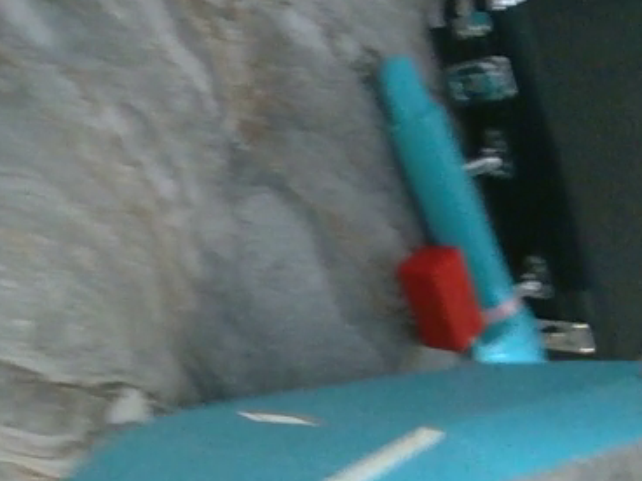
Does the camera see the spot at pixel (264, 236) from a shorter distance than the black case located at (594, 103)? Yes.
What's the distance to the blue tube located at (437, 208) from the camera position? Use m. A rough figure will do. 0.43 m.
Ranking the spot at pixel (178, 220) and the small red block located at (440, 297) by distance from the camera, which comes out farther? The small red block located at (440, 297).
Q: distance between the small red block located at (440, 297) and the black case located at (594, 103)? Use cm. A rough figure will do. 16 cm.
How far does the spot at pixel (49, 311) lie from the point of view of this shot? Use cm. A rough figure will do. 29 cm.
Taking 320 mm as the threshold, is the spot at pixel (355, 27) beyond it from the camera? Yes.
